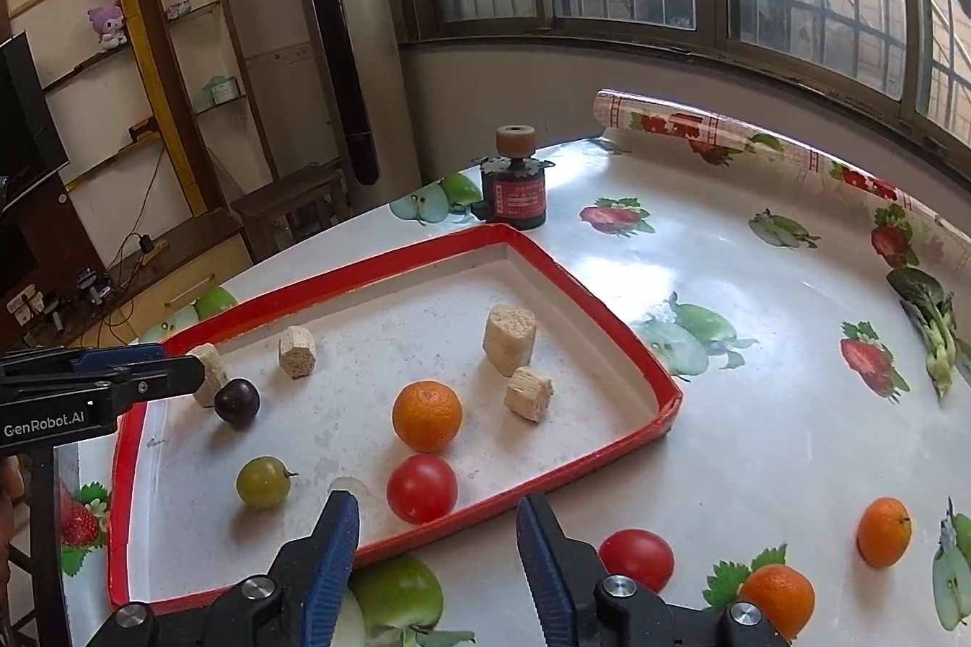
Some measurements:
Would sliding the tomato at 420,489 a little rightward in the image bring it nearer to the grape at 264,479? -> no
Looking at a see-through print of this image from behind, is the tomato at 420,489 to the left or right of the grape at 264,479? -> left
